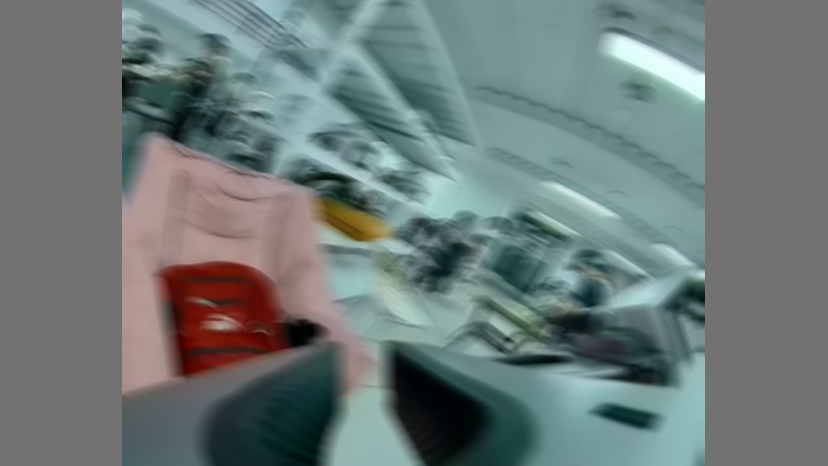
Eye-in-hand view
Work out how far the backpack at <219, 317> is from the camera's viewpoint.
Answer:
44.0 cm
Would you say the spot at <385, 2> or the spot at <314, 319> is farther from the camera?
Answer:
the spot at <385, 2>
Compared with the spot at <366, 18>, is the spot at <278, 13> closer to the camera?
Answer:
no
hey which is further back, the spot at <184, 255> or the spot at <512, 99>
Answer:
the spot at <512, 99>
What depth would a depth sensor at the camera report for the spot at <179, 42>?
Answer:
251.3 cm
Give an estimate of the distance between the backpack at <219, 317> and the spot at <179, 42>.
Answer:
613.7 cm
